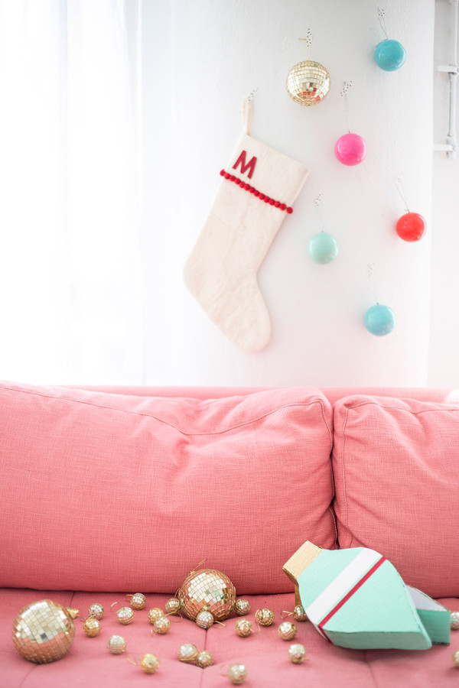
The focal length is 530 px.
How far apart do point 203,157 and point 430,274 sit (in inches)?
35.3

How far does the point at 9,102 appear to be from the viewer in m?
1.74

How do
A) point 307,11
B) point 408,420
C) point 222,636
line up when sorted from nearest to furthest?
point 222,636, point 408,420, point 307,11

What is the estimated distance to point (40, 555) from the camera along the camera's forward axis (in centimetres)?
102

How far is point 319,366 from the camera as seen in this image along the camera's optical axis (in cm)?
174

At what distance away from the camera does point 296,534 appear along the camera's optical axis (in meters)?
1.06

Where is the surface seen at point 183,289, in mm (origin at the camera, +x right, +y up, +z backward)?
(-153, 184, -1799)

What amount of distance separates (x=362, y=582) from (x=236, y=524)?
0.26 metres

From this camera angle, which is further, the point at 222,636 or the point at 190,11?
the point at 190,11

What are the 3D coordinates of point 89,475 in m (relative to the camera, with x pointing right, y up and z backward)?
(-0.28, -0.26, -1.05)

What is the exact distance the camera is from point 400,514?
1.03 metres

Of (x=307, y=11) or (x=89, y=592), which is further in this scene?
(x=307, y=11)

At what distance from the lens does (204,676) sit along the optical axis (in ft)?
2.69

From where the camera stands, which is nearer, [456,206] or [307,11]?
[307,11]

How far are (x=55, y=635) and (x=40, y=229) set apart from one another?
4.34ft

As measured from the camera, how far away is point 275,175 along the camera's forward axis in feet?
5.47

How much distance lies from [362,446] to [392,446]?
0.19 feet

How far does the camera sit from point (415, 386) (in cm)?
177

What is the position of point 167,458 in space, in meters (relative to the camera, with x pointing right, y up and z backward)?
(-0.13, -0.23, -1.10)

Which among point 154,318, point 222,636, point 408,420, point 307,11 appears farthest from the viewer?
point 154,318

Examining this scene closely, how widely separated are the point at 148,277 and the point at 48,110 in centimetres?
64

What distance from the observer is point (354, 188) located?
1.69 m

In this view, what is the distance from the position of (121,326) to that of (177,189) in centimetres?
50
